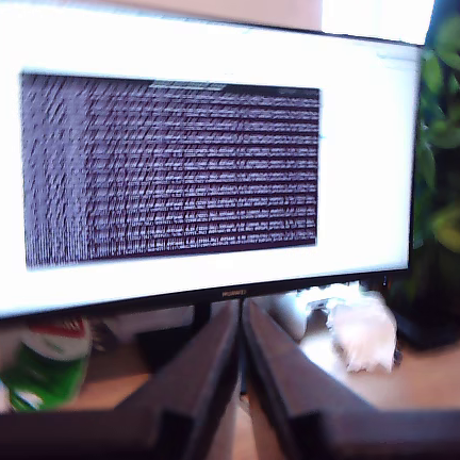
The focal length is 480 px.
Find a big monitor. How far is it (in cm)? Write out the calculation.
Location: (196, 152)
Opposite edges: (193, 16), (204, 300)
Apparent size = sqrt((204 - 193)**2 + (300 - 16)**2) = 284 px
True size ~ 32.3 cm
Distance = focal length * true size / apparent size = 480 * 32.3 / 284 = 54.6 cm
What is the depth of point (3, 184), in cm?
47.3
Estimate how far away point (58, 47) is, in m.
0.48
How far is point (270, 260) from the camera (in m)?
0.60
